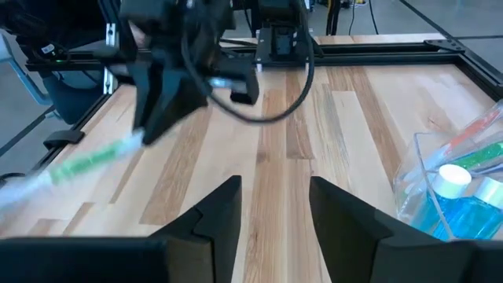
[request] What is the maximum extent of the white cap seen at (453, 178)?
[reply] 1.2 in.
